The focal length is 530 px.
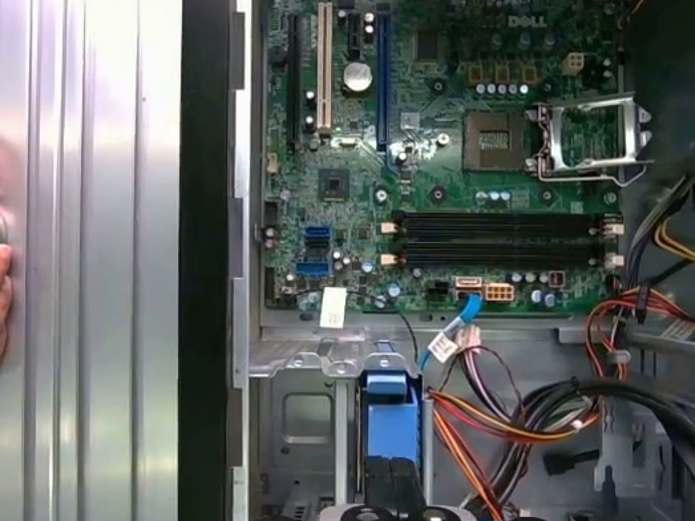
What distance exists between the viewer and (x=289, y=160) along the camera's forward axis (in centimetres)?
36.6

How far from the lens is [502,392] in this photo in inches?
14.40

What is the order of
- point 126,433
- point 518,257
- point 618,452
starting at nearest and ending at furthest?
point 618,452
point 518,257
point 126,433

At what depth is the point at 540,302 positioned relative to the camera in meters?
0.357

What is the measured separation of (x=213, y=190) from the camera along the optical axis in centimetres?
20.8

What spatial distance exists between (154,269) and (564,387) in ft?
0.957

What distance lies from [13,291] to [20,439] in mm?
108

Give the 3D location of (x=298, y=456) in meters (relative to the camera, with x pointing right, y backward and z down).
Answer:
(-0.035, -0.371, 0.140)

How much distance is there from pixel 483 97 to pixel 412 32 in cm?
6.7

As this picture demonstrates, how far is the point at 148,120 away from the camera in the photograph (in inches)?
15.30

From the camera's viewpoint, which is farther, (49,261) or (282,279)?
(49,261)

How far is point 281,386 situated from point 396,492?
25.1cm

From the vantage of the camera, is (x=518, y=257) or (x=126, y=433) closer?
(x=518, y=257)

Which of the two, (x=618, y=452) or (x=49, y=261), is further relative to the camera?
(x=49, y=261)

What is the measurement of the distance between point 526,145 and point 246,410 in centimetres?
26.5

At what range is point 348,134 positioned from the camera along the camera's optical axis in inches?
14.44

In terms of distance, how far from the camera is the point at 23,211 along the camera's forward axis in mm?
388

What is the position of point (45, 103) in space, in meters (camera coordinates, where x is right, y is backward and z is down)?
(-0.222, -0.391, -0.116)

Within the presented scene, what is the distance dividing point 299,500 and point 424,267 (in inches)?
7.24

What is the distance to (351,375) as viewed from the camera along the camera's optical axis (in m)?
0.218

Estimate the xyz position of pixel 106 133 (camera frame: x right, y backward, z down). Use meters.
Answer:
(-0.176, -0.389, -0.093)

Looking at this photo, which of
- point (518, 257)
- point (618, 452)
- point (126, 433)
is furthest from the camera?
point (126, 433)

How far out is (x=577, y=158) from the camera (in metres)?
0.362
